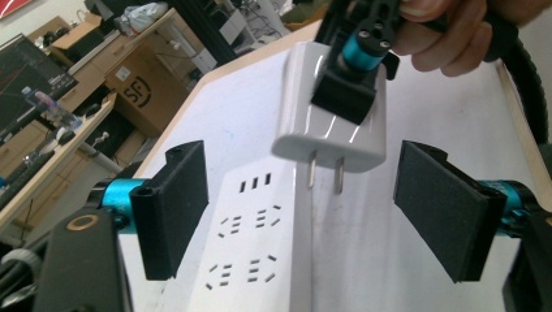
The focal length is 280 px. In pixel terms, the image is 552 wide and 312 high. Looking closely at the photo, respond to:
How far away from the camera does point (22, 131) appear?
1.976 m

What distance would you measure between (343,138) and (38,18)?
11.310 ft

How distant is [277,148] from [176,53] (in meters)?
2.772

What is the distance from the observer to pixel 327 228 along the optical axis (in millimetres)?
224

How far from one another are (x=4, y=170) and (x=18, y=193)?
1.024 meters

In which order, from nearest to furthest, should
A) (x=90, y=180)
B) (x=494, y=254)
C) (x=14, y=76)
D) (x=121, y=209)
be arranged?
(x=121, y=209)
(x=494, y=254)
(x=14, y=76)
(x=90, y=180)

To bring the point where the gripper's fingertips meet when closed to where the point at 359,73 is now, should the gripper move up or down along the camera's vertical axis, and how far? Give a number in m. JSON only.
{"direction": "up", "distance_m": 0.041}

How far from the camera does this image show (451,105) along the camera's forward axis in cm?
23.8

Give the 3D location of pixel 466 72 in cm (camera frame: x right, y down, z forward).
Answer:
(12.7, -5.6, 18.7)

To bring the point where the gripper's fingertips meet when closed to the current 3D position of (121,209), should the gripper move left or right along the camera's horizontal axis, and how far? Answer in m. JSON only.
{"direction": "left", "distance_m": 0.050}

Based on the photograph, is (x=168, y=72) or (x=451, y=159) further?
(x=168, y=72)

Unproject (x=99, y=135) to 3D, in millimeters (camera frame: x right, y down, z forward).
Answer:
(-1090, -125, 1732)

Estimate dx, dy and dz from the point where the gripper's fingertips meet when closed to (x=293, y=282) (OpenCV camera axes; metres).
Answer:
(0.001, 0.074, 0.067)

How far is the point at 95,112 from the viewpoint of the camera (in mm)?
1422

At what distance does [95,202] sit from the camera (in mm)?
76

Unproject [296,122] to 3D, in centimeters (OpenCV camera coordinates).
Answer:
(0.8, -1.3, 11.4)

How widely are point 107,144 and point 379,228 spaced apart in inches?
106.01

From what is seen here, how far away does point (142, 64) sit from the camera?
2.428 m

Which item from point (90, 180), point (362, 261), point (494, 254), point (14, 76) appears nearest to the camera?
point (494, 254)

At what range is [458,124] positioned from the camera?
22.2 cm

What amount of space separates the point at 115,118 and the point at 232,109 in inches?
96.50

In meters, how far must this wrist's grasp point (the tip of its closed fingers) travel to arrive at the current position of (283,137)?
0.017

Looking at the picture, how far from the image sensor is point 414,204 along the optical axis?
0.095 m

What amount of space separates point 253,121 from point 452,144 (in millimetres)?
255

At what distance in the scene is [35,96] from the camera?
4.199 ft

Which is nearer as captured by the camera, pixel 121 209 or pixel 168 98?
pixel 121 209

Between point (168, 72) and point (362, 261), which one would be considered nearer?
point (362, 261)
